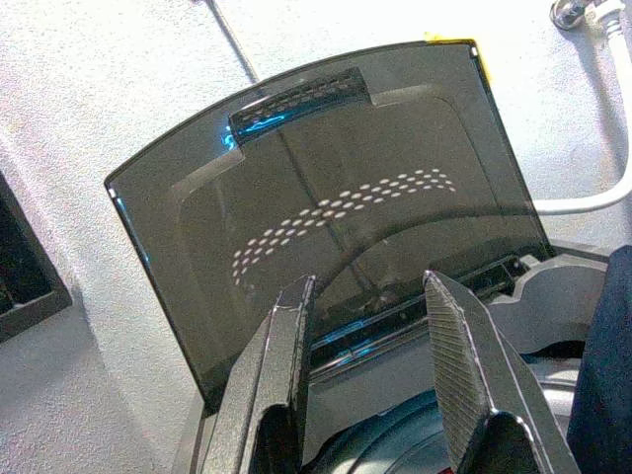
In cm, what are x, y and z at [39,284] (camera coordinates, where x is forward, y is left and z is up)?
(51.0, 35.9, -6.4)

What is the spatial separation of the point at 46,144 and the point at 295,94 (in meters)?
0.375

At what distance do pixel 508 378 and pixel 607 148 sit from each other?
30.77 inches

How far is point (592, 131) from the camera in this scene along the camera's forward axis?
0.666 m

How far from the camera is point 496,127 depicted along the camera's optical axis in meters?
0.457

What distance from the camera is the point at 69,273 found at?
1.798 ft

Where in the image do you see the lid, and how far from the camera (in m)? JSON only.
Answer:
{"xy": [335, 197], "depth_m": 0.427}

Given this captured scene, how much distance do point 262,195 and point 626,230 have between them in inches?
21.95

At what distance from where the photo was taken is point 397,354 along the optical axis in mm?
410

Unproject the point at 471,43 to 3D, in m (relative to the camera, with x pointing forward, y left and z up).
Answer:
(0.457, -0.181, 0.224)

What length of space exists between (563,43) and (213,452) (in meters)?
0.804

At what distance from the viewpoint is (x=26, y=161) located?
54.3 cm

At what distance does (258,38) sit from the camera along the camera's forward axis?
1.879 feet

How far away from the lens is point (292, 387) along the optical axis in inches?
2.82

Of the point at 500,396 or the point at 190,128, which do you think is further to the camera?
the point at 190,128

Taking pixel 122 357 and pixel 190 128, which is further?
pixel 122 357

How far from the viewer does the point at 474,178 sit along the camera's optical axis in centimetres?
44.3

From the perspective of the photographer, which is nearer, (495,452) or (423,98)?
(495,452)
